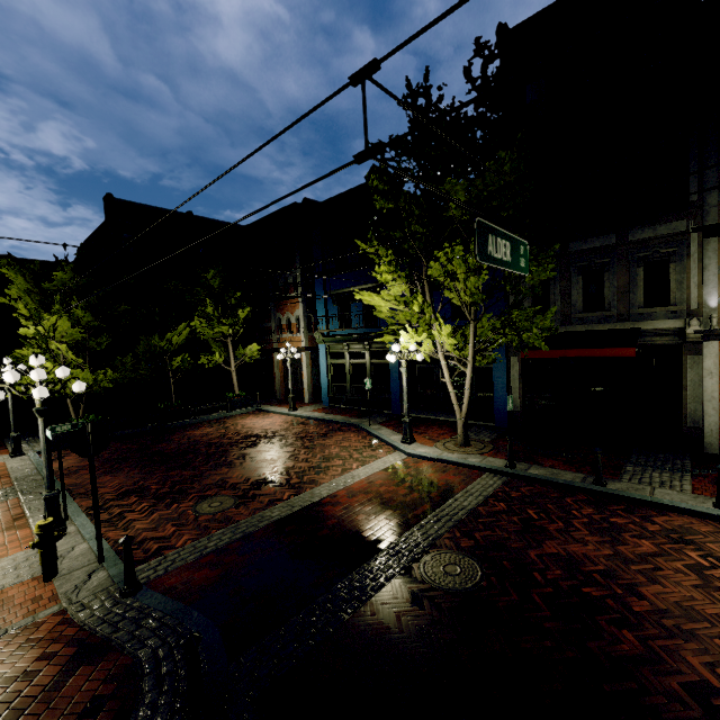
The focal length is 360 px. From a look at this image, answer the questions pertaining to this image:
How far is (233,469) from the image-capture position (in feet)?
36.5

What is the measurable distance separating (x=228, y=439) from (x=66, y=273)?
359 inches

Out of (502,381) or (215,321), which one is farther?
(215,321)

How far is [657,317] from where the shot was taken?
10867 mm

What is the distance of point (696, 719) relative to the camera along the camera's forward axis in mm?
3436

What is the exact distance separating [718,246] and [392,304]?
9126 mm

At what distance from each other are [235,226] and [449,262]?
24306 mm

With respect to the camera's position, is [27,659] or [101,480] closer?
[27,659]

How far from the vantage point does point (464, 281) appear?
1026 centimetres

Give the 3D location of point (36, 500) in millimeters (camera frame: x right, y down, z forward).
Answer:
(-8297, 3593, 9234)

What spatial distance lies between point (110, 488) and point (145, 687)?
7635 millimetres

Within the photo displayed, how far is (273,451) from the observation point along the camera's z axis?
12750 millimetres

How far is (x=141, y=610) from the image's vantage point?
16.8 feet

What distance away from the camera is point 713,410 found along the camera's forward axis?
32.4 feet

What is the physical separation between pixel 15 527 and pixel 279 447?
7084 millimetres

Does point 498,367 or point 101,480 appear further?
point 498,367

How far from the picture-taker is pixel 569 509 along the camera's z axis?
7559 mm

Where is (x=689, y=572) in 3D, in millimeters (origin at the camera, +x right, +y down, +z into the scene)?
(4988, 3215, 5457)

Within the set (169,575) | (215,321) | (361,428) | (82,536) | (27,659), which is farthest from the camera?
(215,321)

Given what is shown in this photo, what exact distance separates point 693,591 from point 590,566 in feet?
4.03

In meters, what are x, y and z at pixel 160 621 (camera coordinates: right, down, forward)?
(-2.75, 3.60, 4.96)

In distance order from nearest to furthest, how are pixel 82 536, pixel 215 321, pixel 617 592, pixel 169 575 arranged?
pixel 617 592, pixel 169 575, pixel 82 536, pixel 215 321

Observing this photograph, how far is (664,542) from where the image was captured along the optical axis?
622 cm
